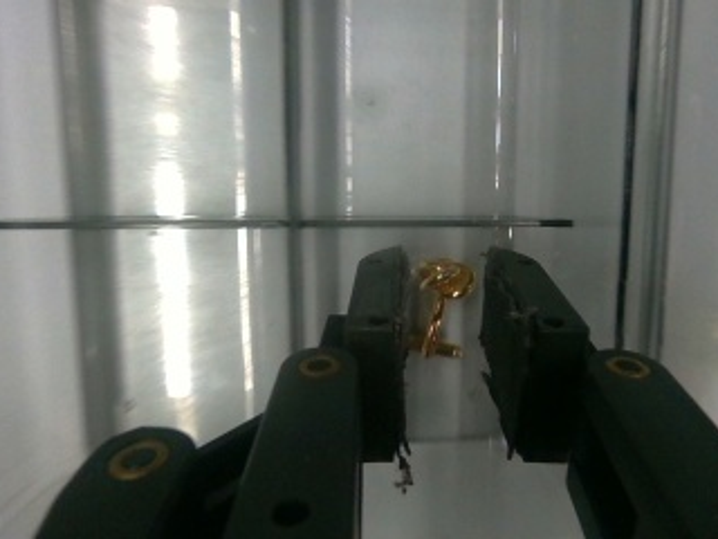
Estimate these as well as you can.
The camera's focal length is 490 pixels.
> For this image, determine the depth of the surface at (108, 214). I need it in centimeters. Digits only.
12.2
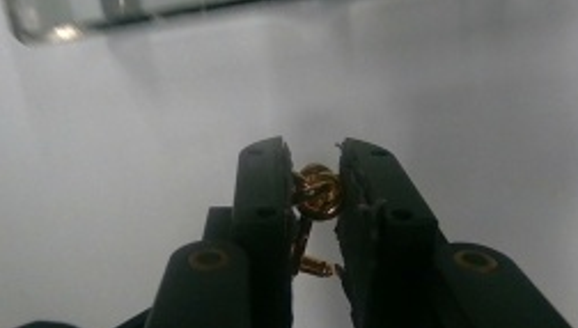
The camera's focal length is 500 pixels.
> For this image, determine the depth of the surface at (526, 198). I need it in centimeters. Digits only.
15.6
